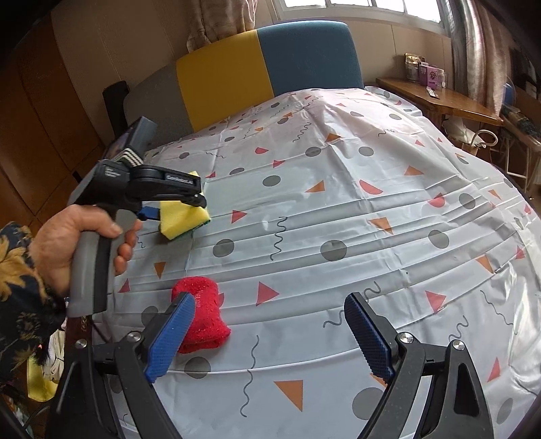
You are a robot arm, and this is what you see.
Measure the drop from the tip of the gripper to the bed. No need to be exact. 8 cm
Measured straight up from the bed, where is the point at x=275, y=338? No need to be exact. 0 cm
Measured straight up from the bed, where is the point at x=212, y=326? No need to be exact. 2 cm
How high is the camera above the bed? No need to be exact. 20 cm
